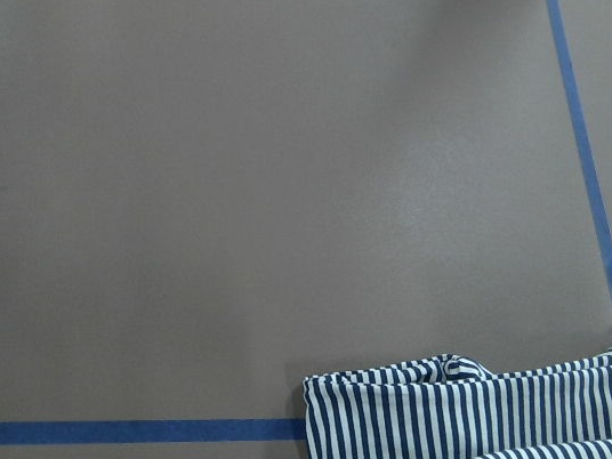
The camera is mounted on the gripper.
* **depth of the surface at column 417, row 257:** 30.4 cm.
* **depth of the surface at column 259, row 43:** 34.2 cm.
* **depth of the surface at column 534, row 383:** 27.0 cm.
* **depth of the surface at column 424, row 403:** 25.7 cm.
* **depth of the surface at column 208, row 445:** 25.2 cm.
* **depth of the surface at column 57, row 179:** 28.7 cm.
